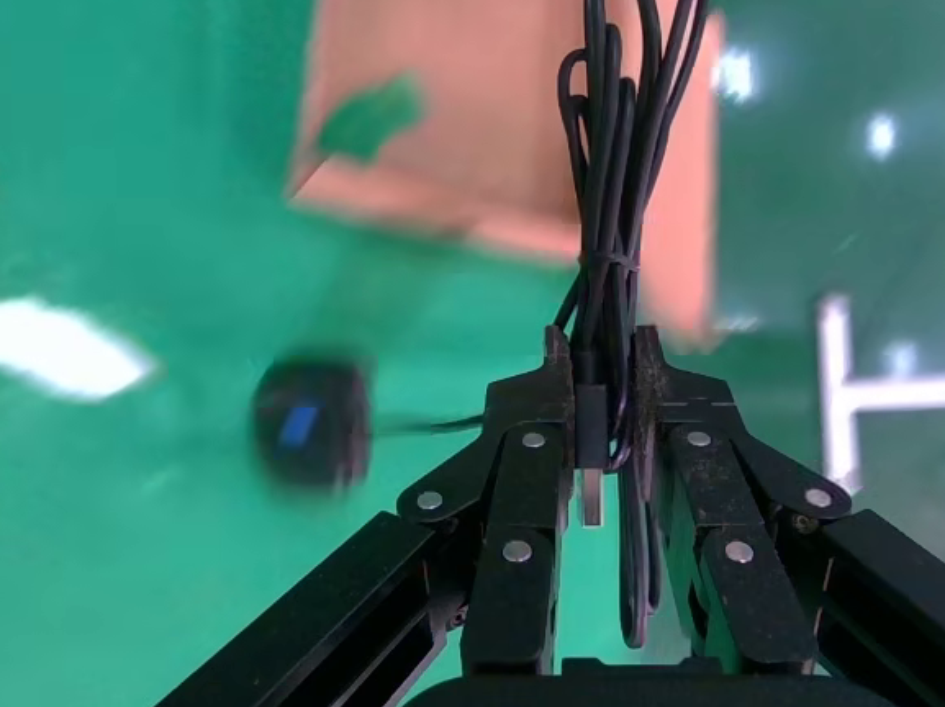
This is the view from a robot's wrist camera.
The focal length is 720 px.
- What's the black mouse's width? (in m)
- 0.059 m.
- Give the depth of the black mouse relative to the camera. (in m)
- 0.376 m.
